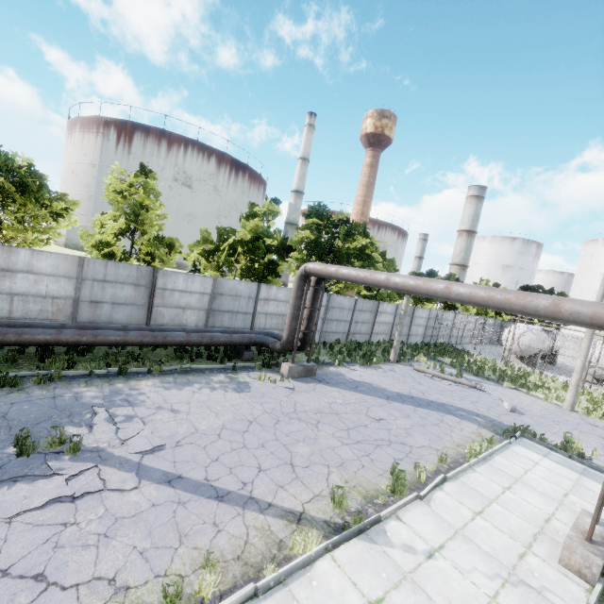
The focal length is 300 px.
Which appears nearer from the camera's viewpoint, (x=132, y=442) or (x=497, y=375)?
(x=132, y=442)

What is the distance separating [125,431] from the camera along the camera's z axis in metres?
7.64

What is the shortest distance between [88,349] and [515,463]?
15.9 m

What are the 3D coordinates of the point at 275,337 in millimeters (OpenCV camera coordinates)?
(-1474, 1939, 16547)

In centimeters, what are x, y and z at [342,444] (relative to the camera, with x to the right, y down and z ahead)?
(121, 429, 912)

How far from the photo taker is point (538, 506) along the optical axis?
26.0 feet

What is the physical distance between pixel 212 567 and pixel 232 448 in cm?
357

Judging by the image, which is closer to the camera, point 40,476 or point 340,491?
point 40,476

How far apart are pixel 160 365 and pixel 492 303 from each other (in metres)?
11.2

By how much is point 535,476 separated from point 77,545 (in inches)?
468

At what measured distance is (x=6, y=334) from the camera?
9.50 meters

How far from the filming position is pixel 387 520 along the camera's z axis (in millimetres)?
6441

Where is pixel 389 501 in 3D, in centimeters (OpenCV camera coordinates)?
(203, 464, 703)

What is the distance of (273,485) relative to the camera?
6816mm

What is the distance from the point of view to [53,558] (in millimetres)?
4453

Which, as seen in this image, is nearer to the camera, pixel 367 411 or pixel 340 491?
pixel 340 491

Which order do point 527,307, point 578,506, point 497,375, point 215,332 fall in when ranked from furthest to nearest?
1. point 497,375
2. point 215,332
3. point 578,506
4. point 527,307

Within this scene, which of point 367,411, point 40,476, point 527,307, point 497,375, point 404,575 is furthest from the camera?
point 497,375

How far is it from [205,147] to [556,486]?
8254cm

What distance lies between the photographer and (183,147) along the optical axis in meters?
70.4

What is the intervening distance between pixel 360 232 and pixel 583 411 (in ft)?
55.7

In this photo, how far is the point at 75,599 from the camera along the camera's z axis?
158 inches

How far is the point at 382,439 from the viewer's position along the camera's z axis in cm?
988
